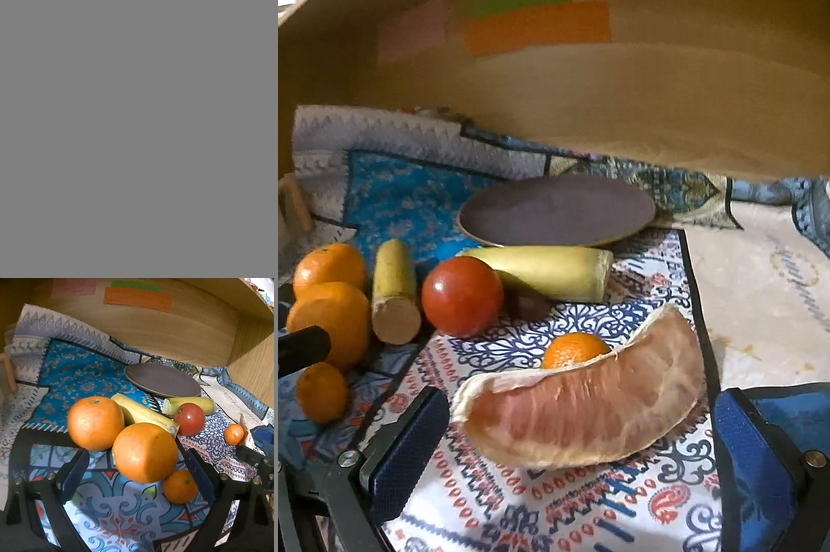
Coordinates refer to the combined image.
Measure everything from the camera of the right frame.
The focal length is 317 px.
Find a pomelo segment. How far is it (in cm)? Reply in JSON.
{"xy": [585, 410], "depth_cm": 10.8}
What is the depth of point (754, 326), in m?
0.184
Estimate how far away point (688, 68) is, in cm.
28.5
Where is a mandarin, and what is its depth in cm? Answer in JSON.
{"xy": [575, 350], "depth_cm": 13.2}
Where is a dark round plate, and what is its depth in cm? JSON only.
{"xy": [557, 211], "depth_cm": 31.4}
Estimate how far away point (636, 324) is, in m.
0.187
